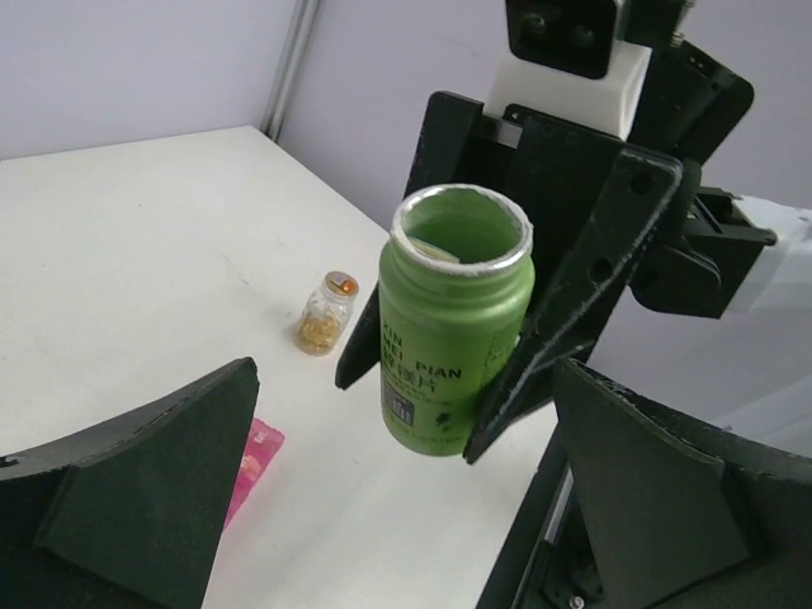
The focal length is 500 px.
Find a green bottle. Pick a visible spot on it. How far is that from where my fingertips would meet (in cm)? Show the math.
Where the fingertips would meet: at (403, 369), depth ≈ 14.9 cm
Green bottle: at (453, 336), depth ≈ 14.9 cm
Forward = object depth − fingertip depth = 14.9 − 14.9 = 0.0 cm
Right of the fingertips ≈ 1.5 cm
Down from the fingertips ≈ -1.0 cm
Straight-line distance = √(forward² + right² + down²) = √(0.0² + 1.5² + (-1.0)²) = 1.8 cm
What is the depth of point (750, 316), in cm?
67.2
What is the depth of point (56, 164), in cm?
60.3
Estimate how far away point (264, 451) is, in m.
0.439
